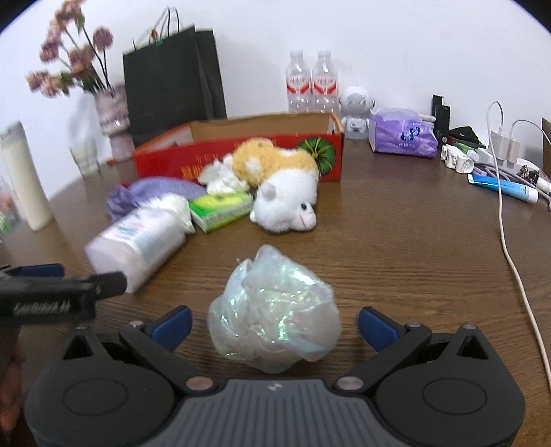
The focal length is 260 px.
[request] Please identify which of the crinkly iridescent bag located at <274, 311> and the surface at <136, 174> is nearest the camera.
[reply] The crinkly iridescent bag located at <274, 311>, by the look of it.
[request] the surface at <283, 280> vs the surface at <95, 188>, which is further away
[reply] That would be the surface at <95, 188>.
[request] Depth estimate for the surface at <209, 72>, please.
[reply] Close to 51.3 cm.
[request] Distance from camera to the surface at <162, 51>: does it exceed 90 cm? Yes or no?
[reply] no
